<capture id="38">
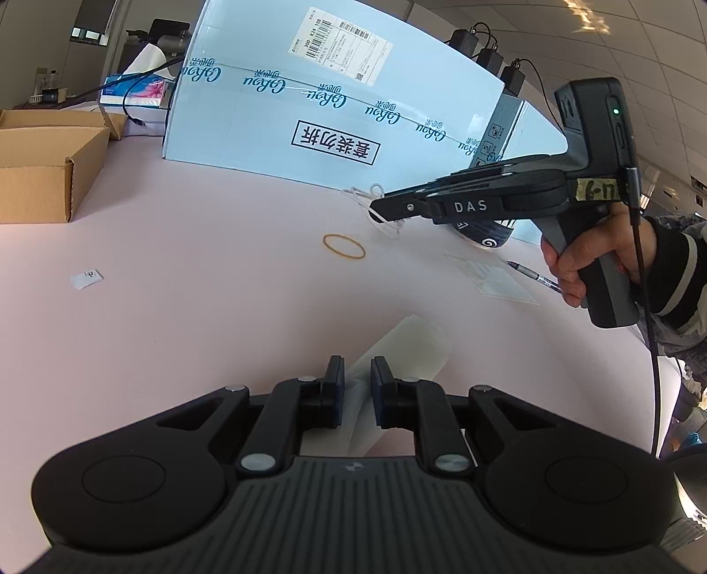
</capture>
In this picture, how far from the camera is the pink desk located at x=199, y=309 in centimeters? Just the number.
17.5

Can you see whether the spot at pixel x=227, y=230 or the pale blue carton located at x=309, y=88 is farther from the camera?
pale blue carton located at x=309, y=88

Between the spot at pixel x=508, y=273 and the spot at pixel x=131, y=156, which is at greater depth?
spot at pixel x=508, y=273

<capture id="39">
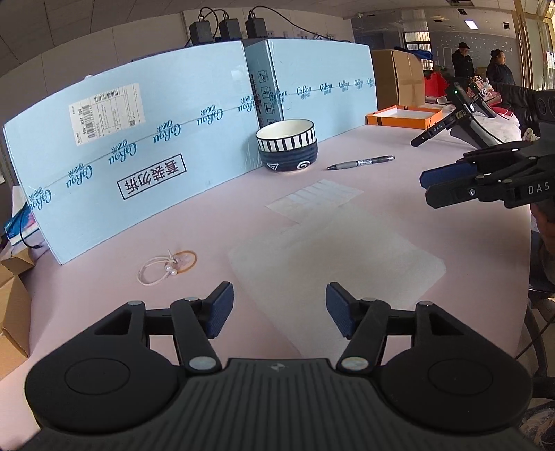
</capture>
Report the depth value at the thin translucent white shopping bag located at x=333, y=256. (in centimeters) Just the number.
25.8

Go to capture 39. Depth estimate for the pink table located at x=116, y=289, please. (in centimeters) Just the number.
27.0

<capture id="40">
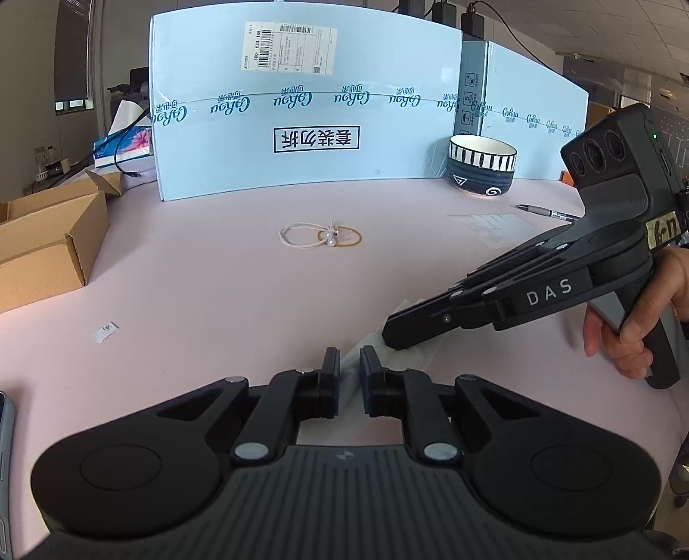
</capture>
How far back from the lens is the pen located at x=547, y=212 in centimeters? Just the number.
42.3

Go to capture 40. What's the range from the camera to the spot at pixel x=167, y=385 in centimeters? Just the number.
15.3

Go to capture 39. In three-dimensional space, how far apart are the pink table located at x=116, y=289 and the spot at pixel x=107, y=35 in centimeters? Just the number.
440.5

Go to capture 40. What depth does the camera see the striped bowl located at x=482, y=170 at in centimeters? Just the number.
42.8

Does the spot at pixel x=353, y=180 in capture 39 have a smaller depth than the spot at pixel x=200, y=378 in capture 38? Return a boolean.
false

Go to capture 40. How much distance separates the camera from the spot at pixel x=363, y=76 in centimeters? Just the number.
40.6

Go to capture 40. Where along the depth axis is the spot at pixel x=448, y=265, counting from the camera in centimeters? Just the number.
27.8

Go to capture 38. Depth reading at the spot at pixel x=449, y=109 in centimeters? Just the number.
45.8

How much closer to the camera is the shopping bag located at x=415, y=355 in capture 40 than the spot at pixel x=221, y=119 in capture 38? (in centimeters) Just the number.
18.3

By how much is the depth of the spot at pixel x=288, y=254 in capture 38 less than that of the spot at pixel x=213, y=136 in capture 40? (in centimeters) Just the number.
12.2

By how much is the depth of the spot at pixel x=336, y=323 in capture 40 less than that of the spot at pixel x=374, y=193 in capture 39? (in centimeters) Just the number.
15.1

